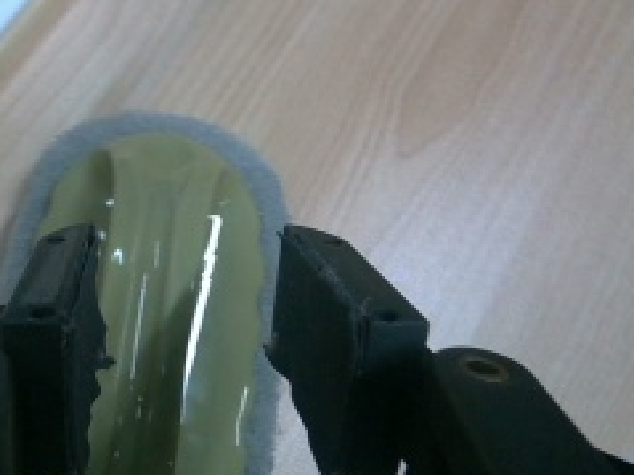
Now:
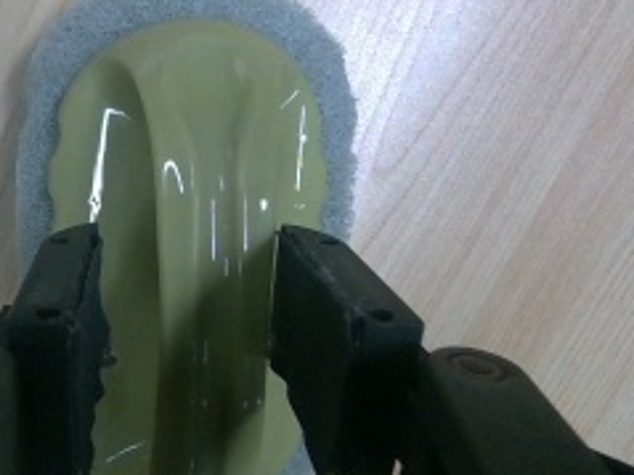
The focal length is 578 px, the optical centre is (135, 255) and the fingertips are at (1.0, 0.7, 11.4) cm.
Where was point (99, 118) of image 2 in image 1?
[82, 201]
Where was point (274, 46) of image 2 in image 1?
[227, 163]
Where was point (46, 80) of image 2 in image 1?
[49, 169]
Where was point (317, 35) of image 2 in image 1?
[261, 167]
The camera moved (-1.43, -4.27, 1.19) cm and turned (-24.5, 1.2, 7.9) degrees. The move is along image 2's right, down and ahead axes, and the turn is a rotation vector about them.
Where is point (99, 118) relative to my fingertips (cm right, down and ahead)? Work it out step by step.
In image 1: (82, 201)
Lens distortion: small
Without the rotation = (82, 201) rotated by (24.5, -1.2, -7.9) degrees = (34, -65)
Disparity in y = -65 - 118 = -183 px
Pixels from centre = -65 - 255 = -320 px
Depth = (focal length * move down - pixels from centre * move ahead) / disparity = (578 * (-4.27) - (-320) * 1.19) / (-183) = (-2468.06 - (-380.8)) / (-183) = -2087.26 / (-183) = 11.4 cm
Right of the camera = (x - centre x) * depth / focal length = (99 - 135) * 11.4 / 578 = -0.7 cm
Down from the camera = (y - centre y) * depth / focal length = (118 - 255) * 11.4 / 578 = -2.7 cm
Offset = (right, down, depth) - fingertips = (-0.7, -2.7, 11.4) - (1.0, 0.7, 11.4) = (-1.7, -3.4, 0.0) cm
Between the fingers? no
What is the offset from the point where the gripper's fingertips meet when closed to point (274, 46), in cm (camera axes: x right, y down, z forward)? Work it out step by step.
In image 1: (227, 163)
Lens distortion: small
Without the rotation = (227, 163) rotated by (24.5, -1.2, -7.9) degrees = (195, -141)
Disparity in y = -141 - 46 = -187 px
Pixels from centre = -141 - 255 = -396 px
Depth = (focal length * move down - pixels from centre * move ahead) / disparity = (578 * (-4.27) - (-396) * 1.19) / (-187) = (-2468.06 - (-471.24)) / (-187) = -1996.82 / (-187) = 10.7 cm
Right of the camera = (x - centre x) * depth / focal length = (274 - 135) * 10.7 / 578 = 2.6 cm
Down from the camera = (y - centre y) * depth / focal length = (46 - 255) * 10.7 / 578 = -3.9 cm
Offset = (right, down, depth) - fingertips = (2.6, -3.9, 10.7) - (1.0, 0.7, 11.4) = (1.6, -4.6, -0.7) cm
Between the fingers? no
